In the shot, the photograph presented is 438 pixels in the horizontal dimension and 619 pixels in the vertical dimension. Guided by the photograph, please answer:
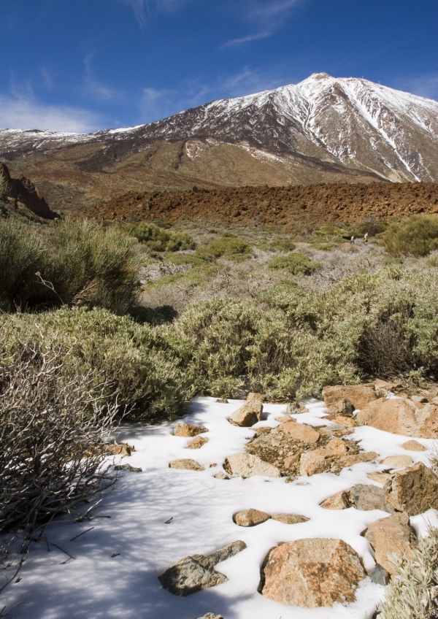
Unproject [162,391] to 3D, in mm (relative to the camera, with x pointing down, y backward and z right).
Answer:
(562, -2969, -387)

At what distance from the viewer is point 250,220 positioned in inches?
795

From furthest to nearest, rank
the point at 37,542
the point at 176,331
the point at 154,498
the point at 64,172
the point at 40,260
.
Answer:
1. the point at 64,172
2. the point at 40,260
3. the point at 176,331
4. the point at 154,498
5. the point at 37,542

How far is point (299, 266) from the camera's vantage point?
31.6ft

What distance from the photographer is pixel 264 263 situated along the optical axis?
35.8 ft

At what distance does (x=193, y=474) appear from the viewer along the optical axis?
219cm

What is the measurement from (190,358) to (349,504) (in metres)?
2.20

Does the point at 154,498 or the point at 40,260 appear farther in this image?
the point at 40,260

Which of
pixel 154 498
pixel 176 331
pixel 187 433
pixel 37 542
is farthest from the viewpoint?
pixel 176 331

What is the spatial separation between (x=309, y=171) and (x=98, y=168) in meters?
29.0

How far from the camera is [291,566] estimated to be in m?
1.41

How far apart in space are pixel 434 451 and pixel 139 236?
1371cm

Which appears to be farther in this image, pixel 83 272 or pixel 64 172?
pixel 64 172

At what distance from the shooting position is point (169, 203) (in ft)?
76.2

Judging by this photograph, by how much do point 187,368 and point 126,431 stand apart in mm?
1004

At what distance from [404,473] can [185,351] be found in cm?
225

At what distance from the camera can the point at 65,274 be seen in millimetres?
5820

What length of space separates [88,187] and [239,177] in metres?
23.7

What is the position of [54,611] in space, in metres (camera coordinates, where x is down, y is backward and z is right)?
(0.81, -1.16, -0.44)

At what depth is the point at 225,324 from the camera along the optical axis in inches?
156

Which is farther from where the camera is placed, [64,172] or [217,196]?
[64,172]

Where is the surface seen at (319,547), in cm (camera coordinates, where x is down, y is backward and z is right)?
(82, -149, 34)

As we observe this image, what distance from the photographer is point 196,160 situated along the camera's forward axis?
61844 millimetres
